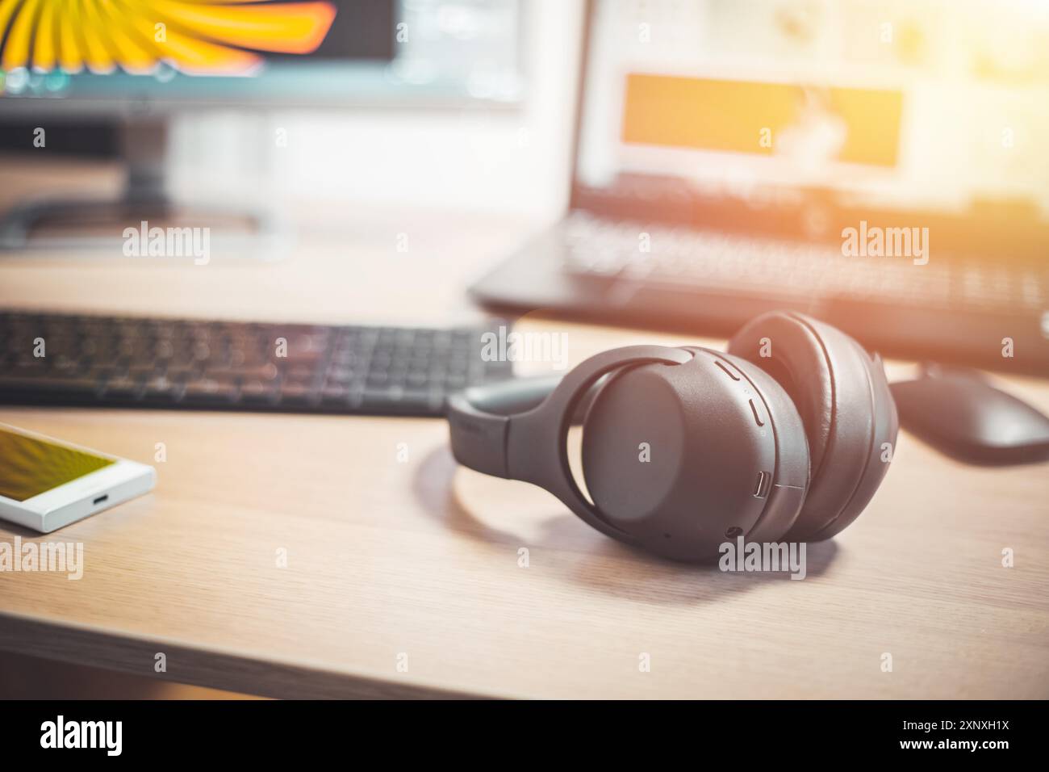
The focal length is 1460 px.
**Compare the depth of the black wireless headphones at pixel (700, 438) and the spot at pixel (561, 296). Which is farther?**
The spot at pixel (561, 296).

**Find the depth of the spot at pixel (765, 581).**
Approximately 0.605 m.

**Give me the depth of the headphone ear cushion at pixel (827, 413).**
Approximately 0.598 m.

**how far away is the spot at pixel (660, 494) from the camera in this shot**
Approximately 0.596 m.

